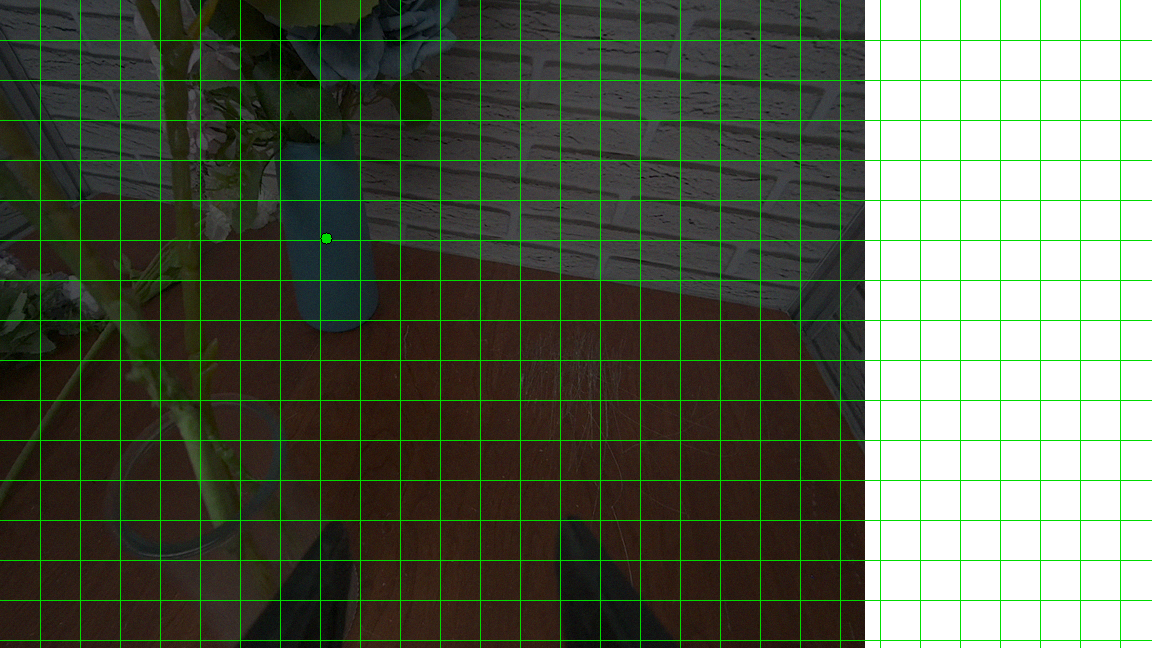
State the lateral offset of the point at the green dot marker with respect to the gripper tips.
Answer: My estimate is 12.2 cm left.
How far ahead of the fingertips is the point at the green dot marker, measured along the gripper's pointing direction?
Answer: About 33.7 cm.
